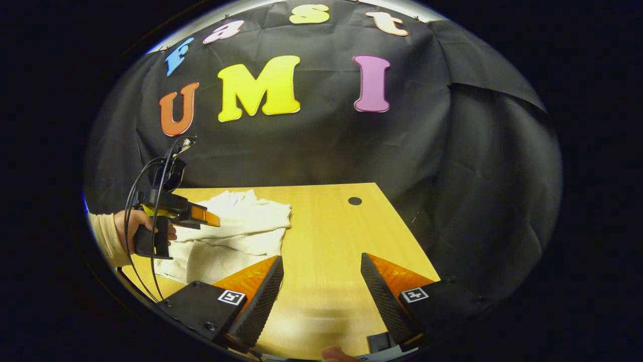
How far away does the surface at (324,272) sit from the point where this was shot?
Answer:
It's 35.4 cm away.
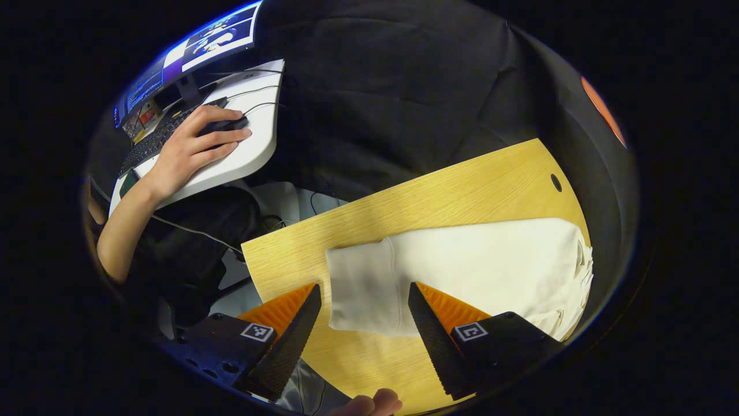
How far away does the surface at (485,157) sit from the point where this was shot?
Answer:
It's 25.0 cm away.
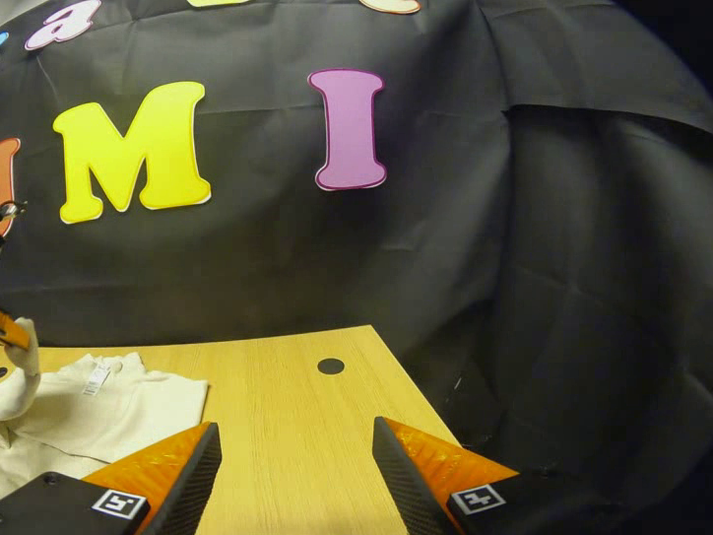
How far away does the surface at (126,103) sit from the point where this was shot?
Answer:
It's 45.8 cm away.
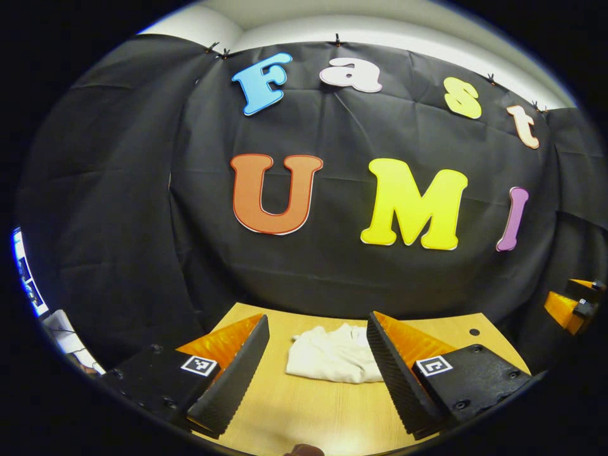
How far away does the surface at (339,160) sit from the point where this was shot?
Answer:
It's 64.9 cm away.
